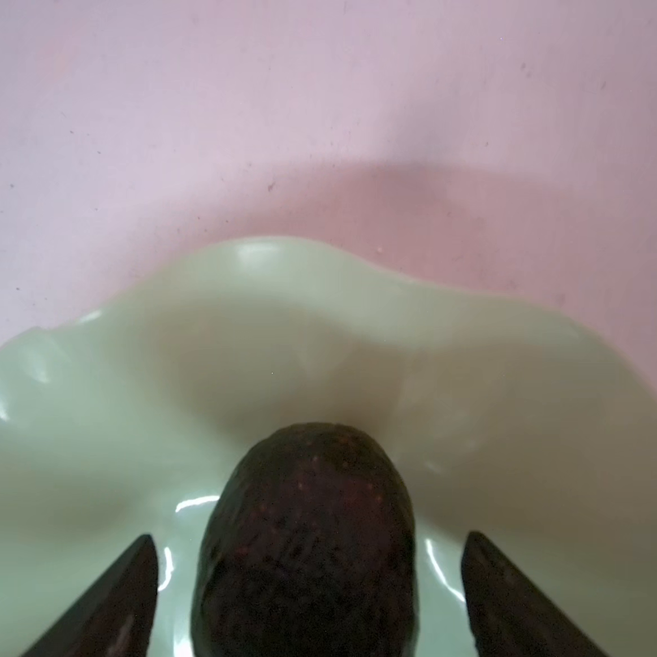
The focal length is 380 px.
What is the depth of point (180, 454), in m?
0.13
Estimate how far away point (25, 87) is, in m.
0.18
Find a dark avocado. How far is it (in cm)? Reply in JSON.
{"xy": [304, 595], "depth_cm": 8.4}
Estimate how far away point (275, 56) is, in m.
0.16
